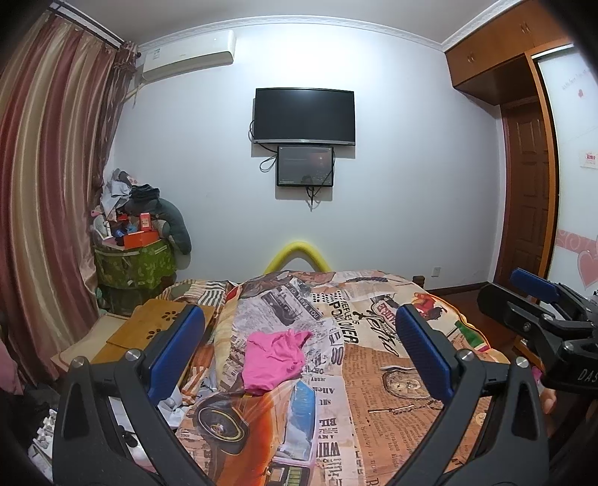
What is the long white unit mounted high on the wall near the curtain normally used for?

It is an air conditioner, used for cooling or heating the room.

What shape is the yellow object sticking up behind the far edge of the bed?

A curved arch

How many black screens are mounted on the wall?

Two

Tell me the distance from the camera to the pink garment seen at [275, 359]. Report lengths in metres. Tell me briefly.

Roughly 0.5 metres from the viewpoint.

